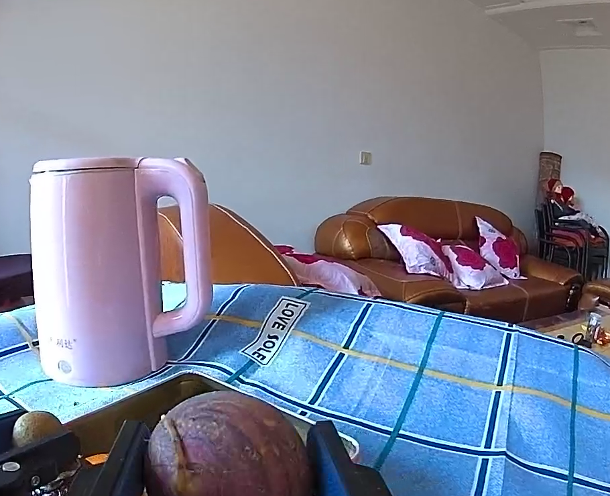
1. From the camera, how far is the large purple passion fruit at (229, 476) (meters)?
0.08 metres.
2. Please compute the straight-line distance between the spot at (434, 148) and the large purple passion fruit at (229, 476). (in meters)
3.35 metres.
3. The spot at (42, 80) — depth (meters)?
1.77 metres.
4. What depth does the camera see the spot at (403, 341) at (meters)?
0.39 metres.
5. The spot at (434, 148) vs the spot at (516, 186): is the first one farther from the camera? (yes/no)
No.
